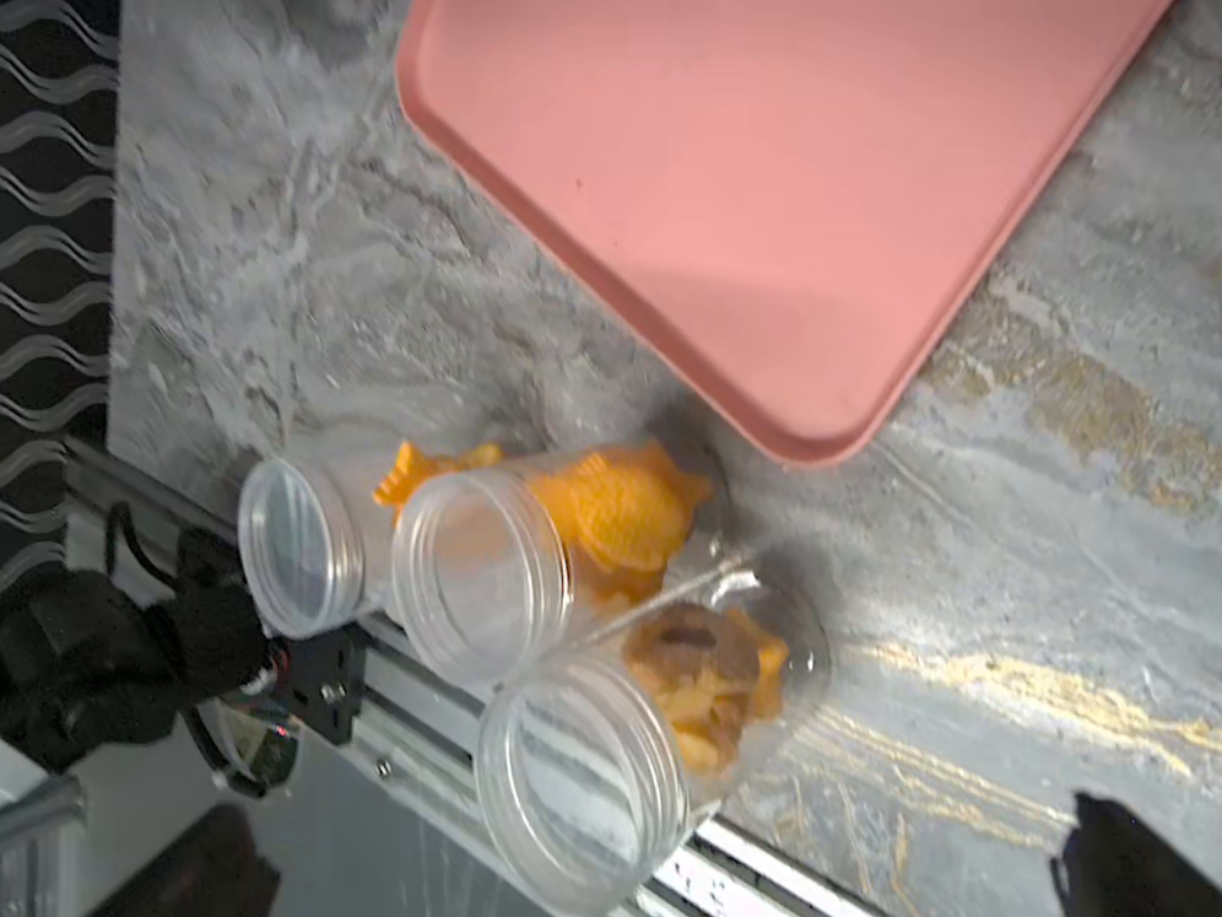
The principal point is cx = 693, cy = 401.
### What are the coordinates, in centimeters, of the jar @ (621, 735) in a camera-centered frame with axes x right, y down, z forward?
[-1.4, 9.0, 22.8]

